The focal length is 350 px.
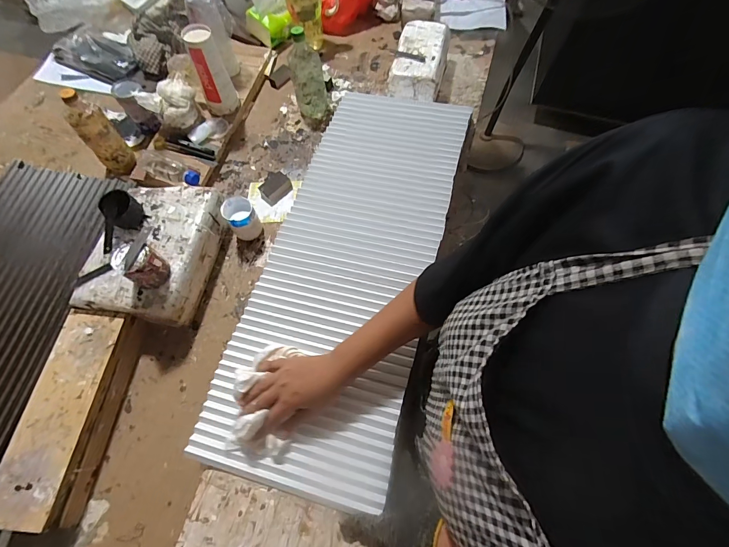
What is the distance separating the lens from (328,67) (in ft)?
3.106

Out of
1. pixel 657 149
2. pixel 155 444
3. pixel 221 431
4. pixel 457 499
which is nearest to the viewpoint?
pixel 657 149

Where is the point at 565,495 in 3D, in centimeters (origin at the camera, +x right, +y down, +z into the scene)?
(11.6, 12.8, 20.2)

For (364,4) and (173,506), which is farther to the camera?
(364,4)

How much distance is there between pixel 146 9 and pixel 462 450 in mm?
1234

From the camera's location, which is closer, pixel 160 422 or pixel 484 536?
pixel 484 536

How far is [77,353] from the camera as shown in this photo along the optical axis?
0.591 meters

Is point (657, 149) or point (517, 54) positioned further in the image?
point (517, 54)

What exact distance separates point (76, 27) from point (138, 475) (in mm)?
1115

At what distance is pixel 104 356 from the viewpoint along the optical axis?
0.590m

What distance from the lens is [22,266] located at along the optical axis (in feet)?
2.136

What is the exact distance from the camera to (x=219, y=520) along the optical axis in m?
0.463

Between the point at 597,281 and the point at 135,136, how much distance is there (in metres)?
1.014

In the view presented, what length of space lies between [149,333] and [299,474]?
0.405 metres

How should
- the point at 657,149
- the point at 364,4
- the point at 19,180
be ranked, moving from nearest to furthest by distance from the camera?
the point at 657,149, the point at 19,180, the point at 364,4

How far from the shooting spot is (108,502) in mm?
555

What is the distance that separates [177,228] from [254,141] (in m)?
0.327

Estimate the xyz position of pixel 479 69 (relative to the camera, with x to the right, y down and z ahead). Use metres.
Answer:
(0.295, -0.521, 0.895)

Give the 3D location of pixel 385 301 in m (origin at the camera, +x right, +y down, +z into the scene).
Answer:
(0.034, 0.046, 0.573)

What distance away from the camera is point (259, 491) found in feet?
1.562

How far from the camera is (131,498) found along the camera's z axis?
0.557m

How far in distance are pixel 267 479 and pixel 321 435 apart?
0.297 feet

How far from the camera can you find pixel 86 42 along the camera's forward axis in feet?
2.969
